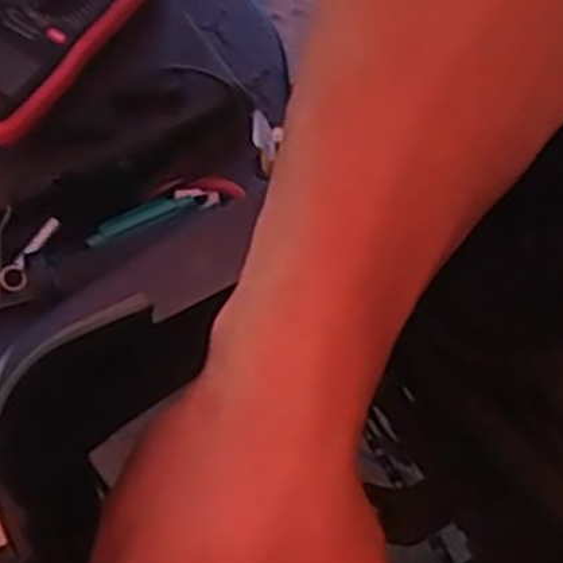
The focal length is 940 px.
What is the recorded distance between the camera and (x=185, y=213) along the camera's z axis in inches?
23.27

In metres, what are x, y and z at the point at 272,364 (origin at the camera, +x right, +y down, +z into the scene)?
(-0.002, 0.020, 0.234)

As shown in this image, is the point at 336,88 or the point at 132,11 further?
the point at 132,11

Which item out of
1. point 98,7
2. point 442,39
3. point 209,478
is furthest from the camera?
point 98,7

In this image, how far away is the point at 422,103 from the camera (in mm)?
224

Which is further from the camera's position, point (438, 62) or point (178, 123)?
point (178, 123)

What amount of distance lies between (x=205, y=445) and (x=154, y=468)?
0.074ft

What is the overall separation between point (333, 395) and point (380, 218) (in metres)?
0.04

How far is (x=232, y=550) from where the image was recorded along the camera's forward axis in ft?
0.77

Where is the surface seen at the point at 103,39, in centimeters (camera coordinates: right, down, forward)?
(-11.7, -15.9, 60.6)

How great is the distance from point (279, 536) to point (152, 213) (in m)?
0.38

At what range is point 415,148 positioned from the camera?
226mm

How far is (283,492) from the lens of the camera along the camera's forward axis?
23.5 cm

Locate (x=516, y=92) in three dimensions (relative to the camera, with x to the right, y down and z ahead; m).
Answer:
(0.058, -0.047, 0.231)

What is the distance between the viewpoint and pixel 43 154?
0.58m

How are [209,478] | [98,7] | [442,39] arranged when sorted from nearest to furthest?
[442,39] → [209,478] → [98,7]

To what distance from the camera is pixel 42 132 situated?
1.922 ft

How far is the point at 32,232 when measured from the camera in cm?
59.7

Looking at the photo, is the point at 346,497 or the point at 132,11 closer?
the point at 346,497

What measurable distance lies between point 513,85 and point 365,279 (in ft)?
0.20

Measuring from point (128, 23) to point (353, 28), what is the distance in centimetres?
42.1

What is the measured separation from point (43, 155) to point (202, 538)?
1.293 ft

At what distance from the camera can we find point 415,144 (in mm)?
226
